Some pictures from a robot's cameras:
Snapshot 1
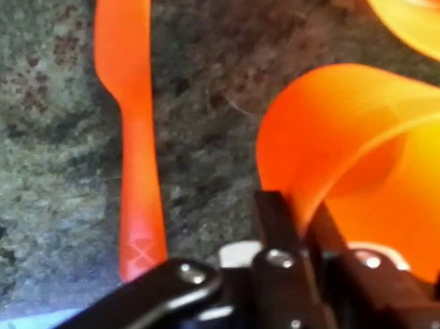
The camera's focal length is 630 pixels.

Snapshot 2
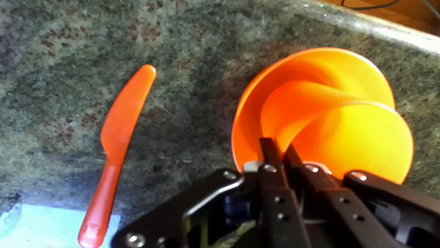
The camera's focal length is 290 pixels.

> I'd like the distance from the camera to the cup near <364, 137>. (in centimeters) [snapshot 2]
19.5 centimetres
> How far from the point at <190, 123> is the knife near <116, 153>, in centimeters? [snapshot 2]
6.5 centimetres
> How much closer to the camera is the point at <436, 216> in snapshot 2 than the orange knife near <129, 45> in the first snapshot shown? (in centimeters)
15.5 centimetres
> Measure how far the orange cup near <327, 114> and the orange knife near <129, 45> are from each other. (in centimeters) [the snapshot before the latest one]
10.2 centimetres
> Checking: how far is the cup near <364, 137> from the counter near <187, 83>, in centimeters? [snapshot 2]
13.3 centimetres
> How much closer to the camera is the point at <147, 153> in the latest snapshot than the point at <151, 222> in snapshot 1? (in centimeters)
4.6 centimetres
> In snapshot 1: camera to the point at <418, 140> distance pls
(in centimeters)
23.1 centimetres
